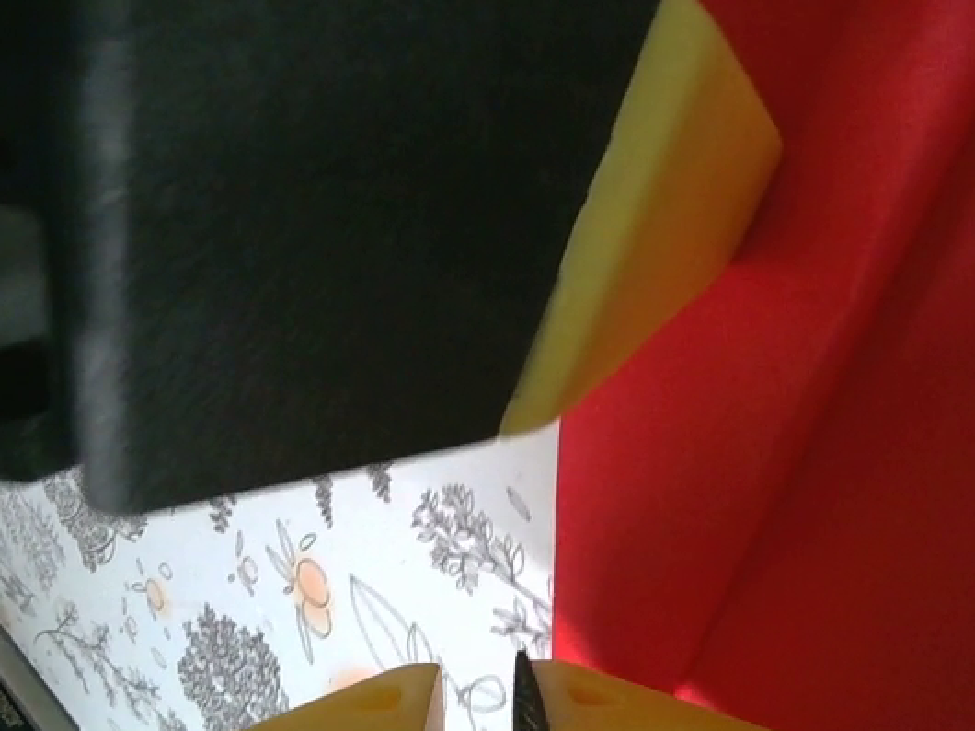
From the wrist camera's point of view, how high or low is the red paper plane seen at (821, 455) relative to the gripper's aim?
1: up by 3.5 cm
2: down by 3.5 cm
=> 1
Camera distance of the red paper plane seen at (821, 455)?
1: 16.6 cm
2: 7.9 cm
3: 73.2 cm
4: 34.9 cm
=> 2
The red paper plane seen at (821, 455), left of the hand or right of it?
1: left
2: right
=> 2
